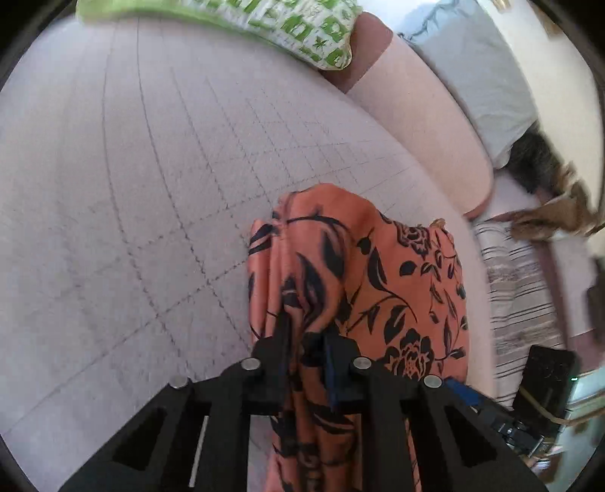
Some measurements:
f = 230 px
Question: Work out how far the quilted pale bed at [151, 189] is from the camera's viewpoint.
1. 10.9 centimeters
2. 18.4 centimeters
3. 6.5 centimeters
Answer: 1

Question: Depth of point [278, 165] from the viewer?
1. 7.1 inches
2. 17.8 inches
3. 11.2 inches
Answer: 1

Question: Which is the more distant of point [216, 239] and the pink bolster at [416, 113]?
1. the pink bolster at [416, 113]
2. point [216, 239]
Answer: 1

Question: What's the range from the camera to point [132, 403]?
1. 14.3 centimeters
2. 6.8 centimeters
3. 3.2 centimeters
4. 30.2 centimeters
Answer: 2

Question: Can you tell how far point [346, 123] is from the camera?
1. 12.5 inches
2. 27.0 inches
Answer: 1

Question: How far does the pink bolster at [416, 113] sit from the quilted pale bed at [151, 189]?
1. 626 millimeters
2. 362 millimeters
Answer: 1

